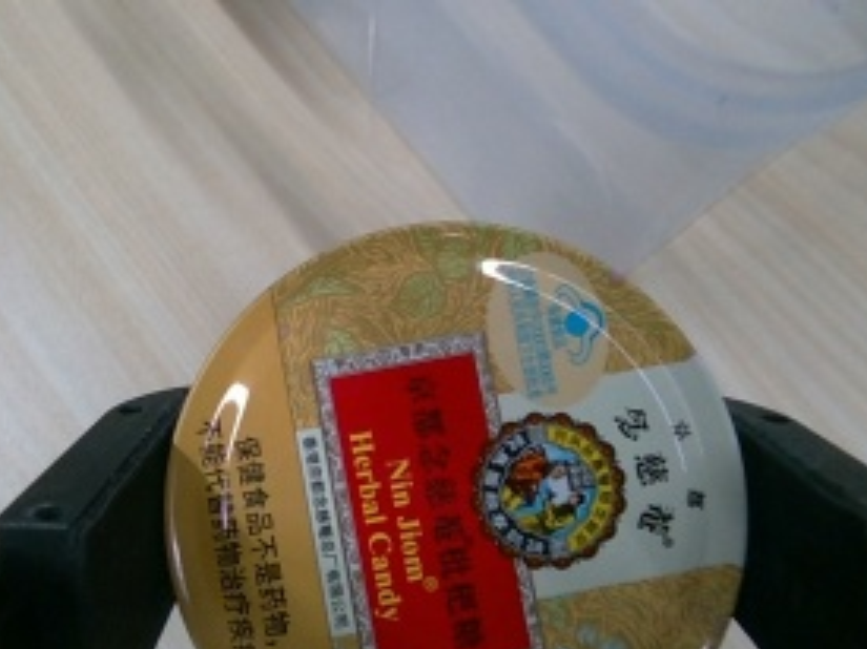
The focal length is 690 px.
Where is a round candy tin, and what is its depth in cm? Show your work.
Position in the image: (458, 474)
Opposite edges: (168, 488), (742, 488)
Apparent size = 742 − 168 = 574 px
True size ≈ 5.9 cm
Depth = focal length × true size ÷ apparent size = 690 × 5.9 ÷ 574 = 7.1 cm
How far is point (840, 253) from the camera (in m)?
0.22
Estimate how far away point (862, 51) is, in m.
0.23
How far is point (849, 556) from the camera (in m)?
0.06
